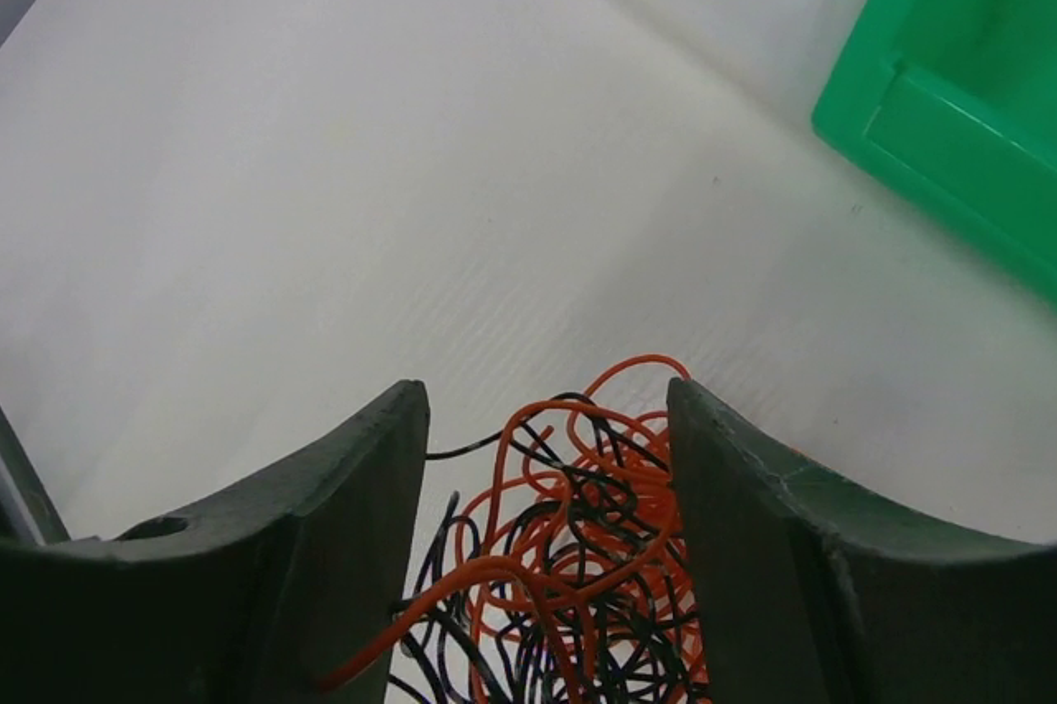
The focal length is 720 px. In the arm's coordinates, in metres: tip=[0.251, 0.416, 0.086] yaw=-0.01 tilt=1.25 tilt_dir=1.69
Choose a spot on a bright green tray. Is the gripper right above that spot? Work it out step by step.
Bright green tray: at (1036, 98)
Where the gripper would land: (638, 442)
Offset right in the picture ≈ 0.120 m
Offset up in the picture ≈ 0.088 m
Picture right, in the arm's axes = (cos(yaw), sin(yaw)) = (cos(-0.01), sin(-0.01)) = (1.000, -0.010)
Picture up, in the arm's axes = (-sin(yaw), cos(yaw)) = (0.010, 1.000)
Move = offset right × picture right + offset up × picture up = 0.120 × (1.000, -0.010) + 0.088 × (0.010, 1.000) = (0.121, 0.087) m
Goal = tip + move = (0.251, 0.416) + (0.121, 0.087) = (0.372, 0.503) m
Length of the move = √(0.121² + 0.087²) = 0.149 m
Lined up (within 0.02 m)? 0.149 ≥ 0.02, so no
